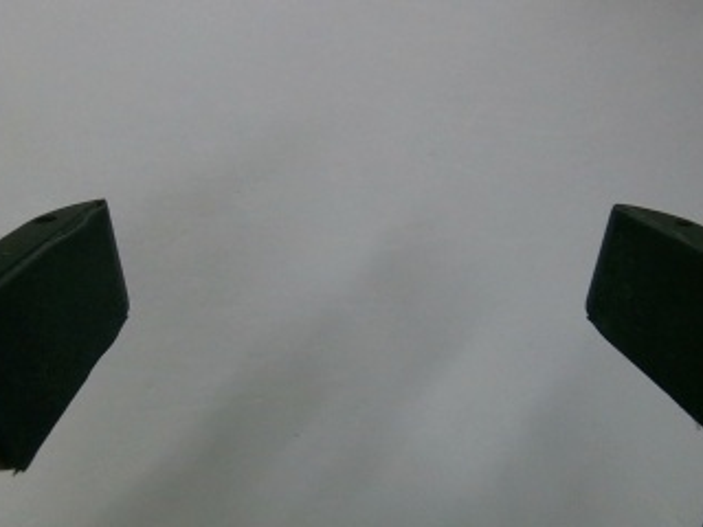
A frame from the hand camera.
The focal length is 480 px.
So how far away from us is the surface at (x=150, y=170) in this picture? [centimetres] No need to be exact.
18 cm

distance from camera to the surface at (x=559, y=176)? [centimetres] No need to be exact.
20 cm

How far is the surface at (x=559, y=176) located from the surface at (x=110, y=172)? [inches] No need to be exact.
7 in

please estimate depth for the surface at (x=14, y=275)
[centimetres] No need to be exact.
6 cm

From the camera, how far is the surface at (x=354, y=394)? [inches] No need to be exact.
6 in

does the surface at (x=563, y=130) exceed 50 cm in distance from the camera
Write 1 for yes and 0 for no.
0

